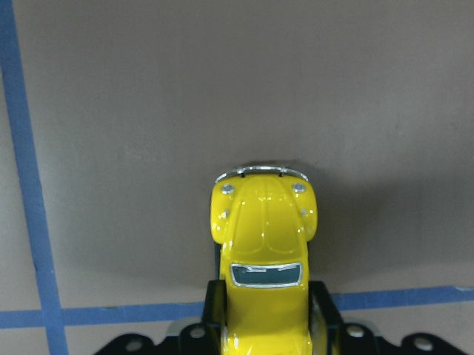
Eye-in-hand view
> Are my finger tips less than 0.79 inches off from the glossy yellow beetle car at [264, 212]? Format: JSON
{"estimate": false}
